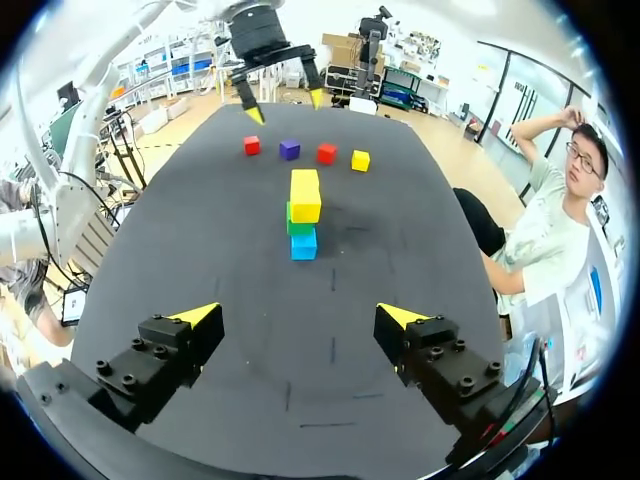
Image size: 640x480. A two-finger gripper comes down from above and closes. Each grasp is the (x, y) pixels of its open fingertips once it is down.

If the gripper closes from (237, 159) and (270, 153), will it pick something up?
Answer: No

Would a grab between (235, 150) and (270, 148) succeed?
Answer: Yes

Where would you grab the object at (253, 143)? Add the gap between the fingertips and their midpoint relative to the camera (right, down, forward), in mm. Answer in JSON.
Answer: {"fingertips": [[240, 150], [264, 147]], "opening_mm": 52, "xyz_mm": [-119, -183, 421]}

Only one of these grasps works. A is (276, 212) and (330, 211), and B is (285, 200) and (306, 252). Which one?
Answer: A

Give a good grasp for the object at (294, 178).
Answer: [[282, 205], [324, 205]]

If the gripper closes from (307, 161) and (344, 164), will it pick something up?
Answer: No

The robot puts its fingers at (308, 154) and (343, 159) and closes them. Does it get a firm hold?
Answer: Yes

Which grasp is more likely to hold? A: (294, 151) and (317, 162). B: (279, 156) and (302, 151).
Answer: B

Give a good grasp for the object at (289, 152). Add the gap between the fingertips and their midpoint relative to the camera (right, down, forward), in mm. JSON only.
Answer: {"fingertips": [[278, 155], [300, 149]], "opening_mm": 51, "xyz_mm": [-36, -167, 415]}

